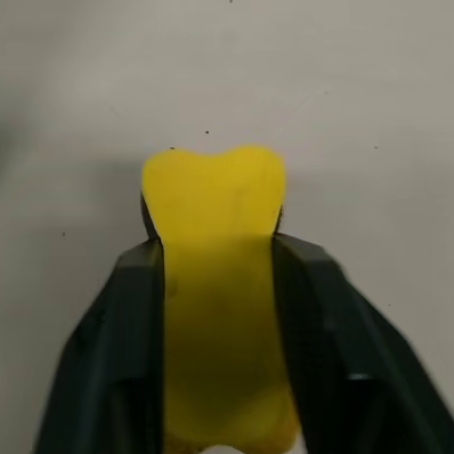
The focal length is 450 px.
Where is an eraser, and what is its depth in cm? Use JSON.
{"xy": [217, 272], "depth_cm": 9.6}
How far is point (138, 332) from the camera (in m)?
0.066
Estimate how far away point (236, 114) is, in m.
0.139
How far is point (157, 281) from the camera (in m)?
0.081
